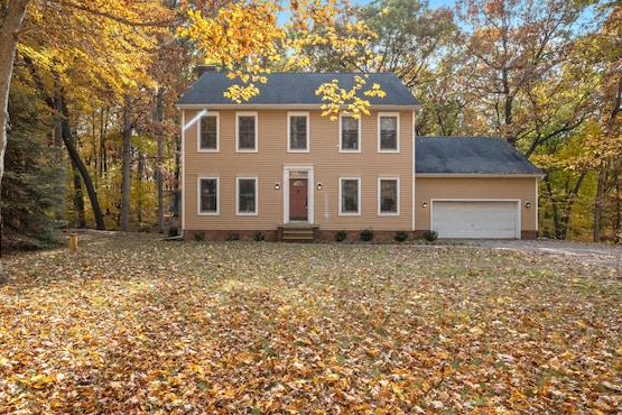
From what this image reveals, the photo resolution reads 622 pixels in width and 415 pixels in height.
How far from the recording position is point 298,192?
15788 mm

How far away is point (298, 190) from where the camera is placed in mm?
15787

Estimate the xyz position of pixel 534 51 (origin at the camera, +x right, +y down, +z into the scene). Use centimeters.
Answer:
(1210, -850, 2068)

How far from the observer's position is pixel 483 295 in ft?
21.3

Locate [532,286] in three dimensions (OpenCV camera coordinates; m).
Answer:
(4.13, 1.47, 7.17)

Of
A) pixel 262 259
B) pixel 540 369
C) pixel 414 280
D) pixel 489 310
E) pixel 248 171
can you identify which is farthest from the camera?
pixel 248 171

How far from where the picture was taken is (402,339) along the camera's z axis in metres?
4.55

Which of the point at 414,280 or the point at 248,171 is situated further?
the point at 248,171

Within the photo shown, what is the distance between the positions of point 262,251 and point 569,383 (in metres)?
9.20

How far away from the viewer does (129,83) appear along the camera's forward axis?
9.77 metres

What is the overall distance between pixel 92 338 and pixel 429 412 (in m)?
3.66

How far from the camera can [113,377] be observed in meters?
3.47

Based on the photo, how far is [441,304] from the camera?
5.93 meters

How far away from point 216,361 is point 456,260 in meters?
8.08

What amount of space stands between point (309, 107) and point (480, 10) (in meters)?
14.0

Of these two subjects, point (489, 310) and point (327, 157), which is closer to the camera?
point (489, 310)

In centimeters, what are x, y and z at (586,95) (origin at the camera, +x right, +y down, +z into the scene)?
(1320, -535, 1833)

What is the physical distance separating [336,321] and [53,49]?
8.93 metres

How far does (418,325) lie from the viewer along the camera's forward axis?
500 cm

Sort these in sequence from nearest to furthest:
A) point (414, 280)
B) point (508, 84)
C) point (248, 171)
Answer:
point (414, 280) < point (248, 171) < point (508, 84)

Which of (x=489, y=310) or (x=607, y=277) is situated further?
(x=607, y=277)

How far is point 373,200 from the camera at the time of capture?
52.1 feet

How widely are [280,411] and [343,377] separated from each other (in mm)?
789
